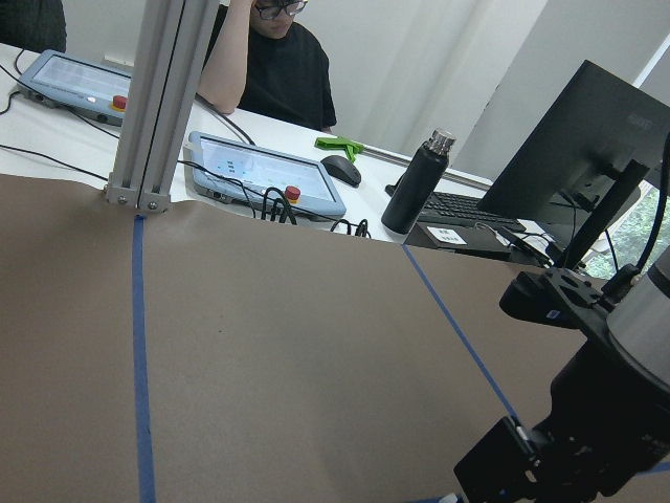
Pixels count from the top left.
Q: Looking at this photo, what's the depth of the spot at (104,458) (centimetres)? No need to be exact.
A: 33 cm
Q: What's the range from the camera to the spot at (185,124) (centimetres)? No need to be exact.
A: 52 cm
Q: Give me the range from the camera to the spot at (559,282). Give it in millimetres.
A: 352 mm
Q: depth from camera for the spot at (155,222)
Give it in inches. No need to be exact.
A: 22 in
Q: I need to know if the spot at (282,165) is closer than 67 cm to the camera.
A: nope
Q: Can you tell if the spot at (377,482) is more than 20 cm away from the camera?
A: yep
